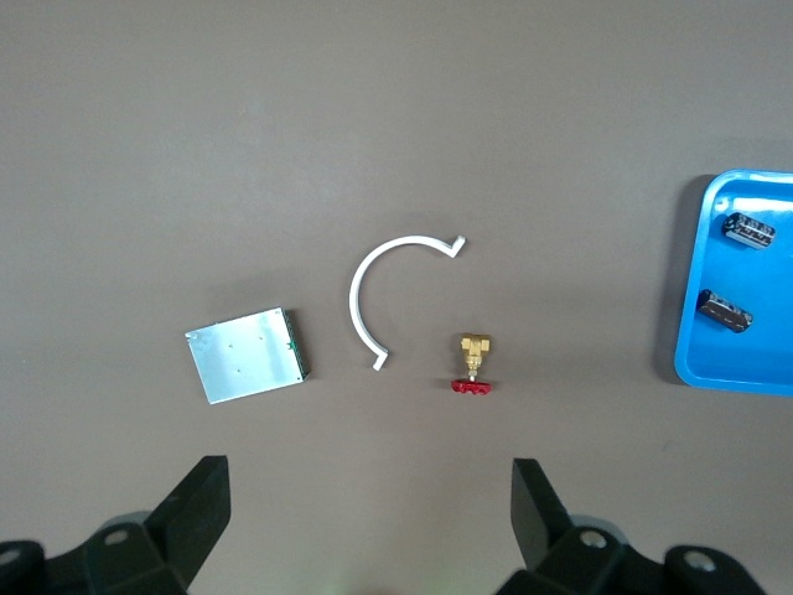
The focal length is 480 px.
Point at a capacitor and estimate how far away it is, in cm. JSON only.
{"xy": [714, 306], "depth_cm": 57.7}
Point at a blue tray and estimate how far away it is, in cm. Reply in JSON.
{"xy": [750, 360], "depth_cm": 61.1}
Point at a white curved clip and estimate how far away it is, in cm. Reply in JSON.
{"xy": [423, 241], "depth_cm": 60.1}
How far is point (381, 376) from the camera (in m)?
0.64
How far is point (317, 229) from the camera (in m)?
0.61
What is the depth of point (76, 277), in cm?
63.9
